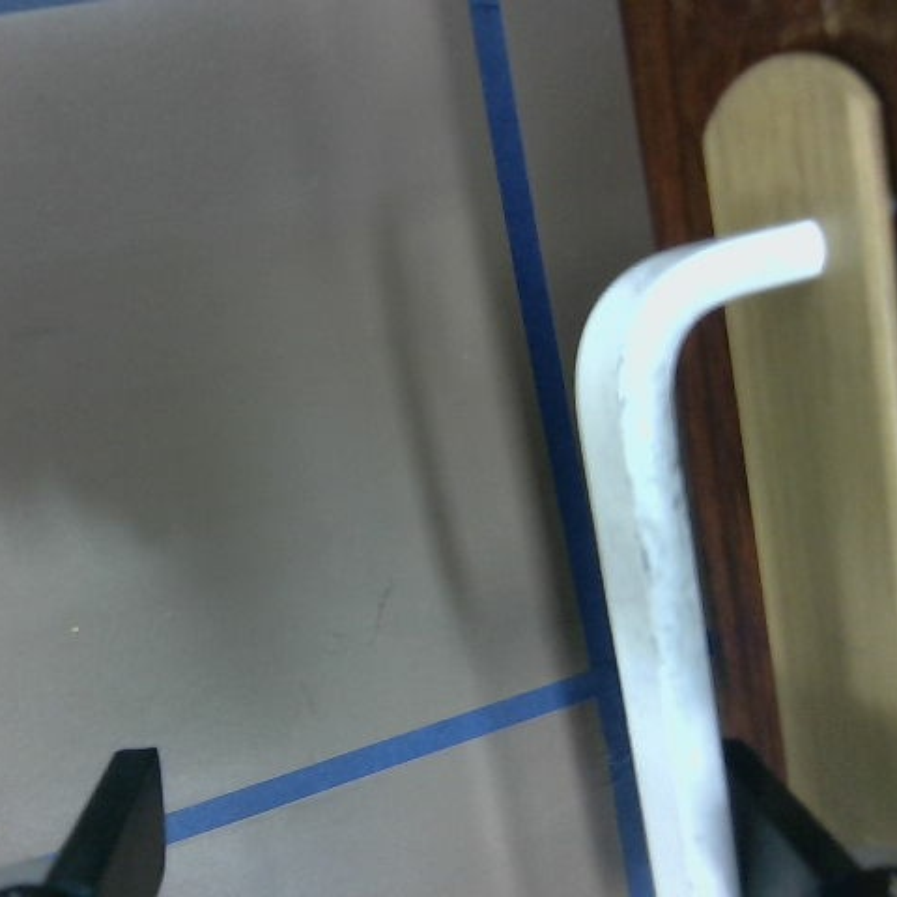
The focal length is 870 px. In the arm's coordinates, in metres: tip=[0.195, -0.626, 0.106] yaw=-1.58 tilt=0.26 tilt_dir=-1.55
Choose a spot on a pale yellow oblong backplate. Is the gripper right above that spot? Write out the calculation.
Pale yellow oblong backplate: pixel (793, 135)
Where the gripper would land: (301, 602)
Gap right in the picture ≈ 0.058 m
Gap up in the picture ≈ 0.110 m
Picture right, in the arm's axes = (cos(yaw), sin(yaw)) = (cos(-1.58), sin(-1.58)) = (-0.009, -1.000)
Picture up, in the arm's axes = (-sin(yaw), cos(yaw)) = (1.000, -0.009)
Move = gap right × picture right + gap up × picture up = 0.058 × (-0.009, -1.000) + 0.110 × (1.000, -0.009) = (0.109, -0.059) m
Target = tip + move = (0.195, -0.626) + (0.109, -0.059) = (0.304, -0.685) m
Distance to move = √(0.109² + (-0.059)²) = 0.124 m
Lined up (within 0.02 m)? 0.124 ≥ 0.02, so no
